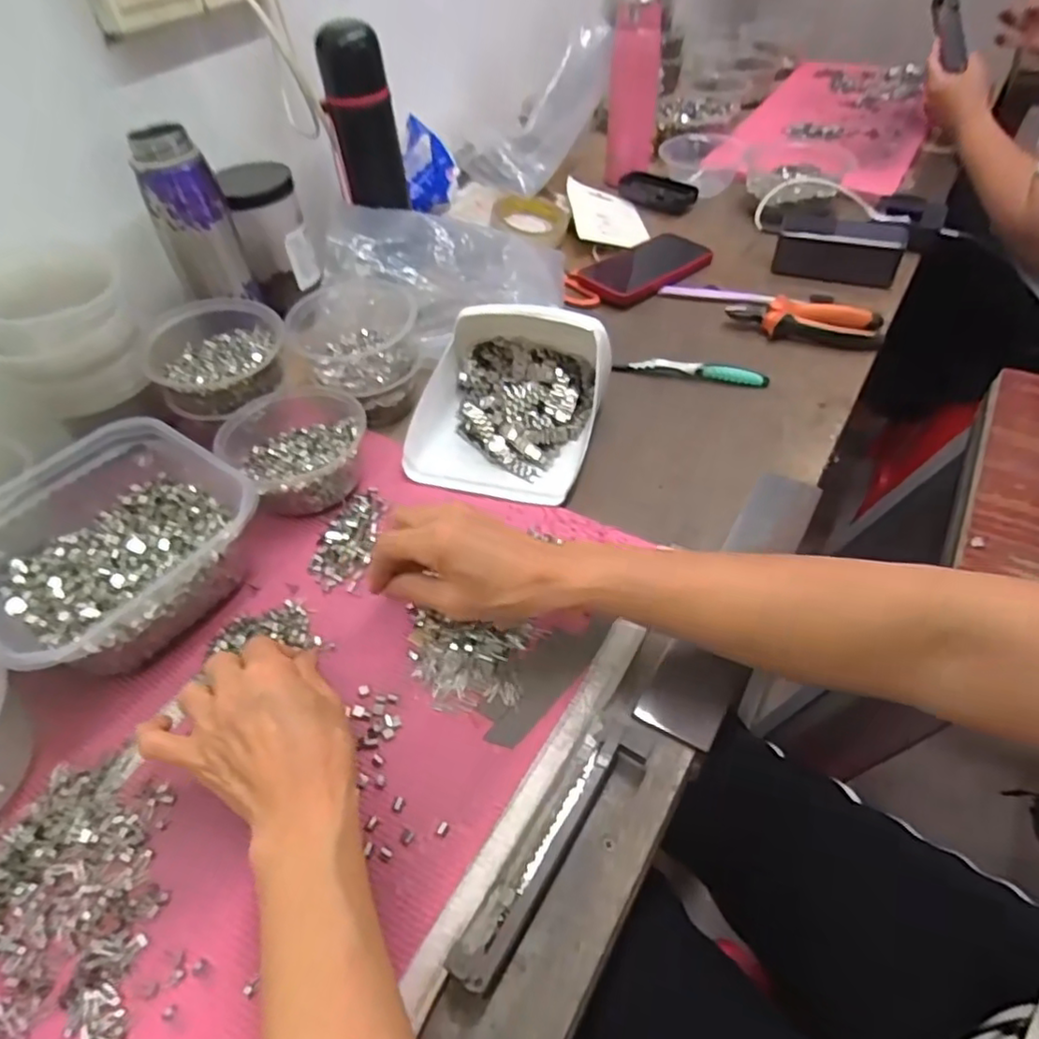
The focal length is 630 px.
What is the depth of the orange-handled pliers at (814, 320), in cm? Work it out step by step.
Edge pixels: (725, 310), (882, 331)
Real size across the line of sight ~ 16.4 cm
Size in pixels = sqrt((882 - 725)**2 + (331 - 310)**2) = 158 px
Depth = focal length * real size / size in pixels = 630 * 16.4 / 158 = 65.4 cm
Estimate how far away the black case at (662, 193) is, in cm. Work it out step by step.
Edge pixels: (618, 183), (695, 203)
Real size across the line of sight ~ 11.2 cm
Size in pixels = sqrt((695 - 618)**2 + (203 - 183)**2) = 80 px
Depth = focal length * real size / size in pixels = 630 * 11.2 / 80 = 88.2 cm
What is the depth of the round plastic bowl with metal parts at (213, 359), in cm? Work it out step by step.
Edge pixels: (144, 359), (281, 359)
Real size across the line of sight ~ 12.0 cm
Size in pixels = 281 - 144 = 137 px
Depth = focal length * real size / size in pixels = 630 * 12.0 / 137 = 55.2 cm
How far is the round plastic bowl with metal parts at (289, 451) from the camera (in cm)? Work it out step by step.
Edge pixels: (212, 447), (361, 447)
Real size across the line of sight ~ 12.5 cm
Size in pixels = 361 - 212 = 149 px
Depth = focal length * real size / size in pixels = 630 * 12.5 / 149 = 52.9 cm
